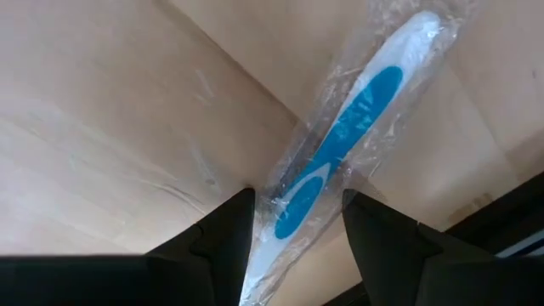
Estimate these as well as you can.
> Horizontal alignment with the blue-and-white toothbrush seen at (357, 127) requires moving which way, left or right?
right
